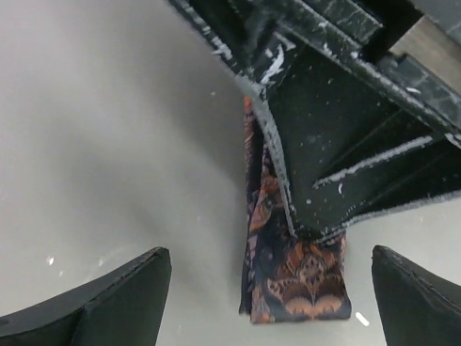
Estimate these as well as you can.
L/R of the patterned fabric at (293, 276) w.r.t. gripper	Right
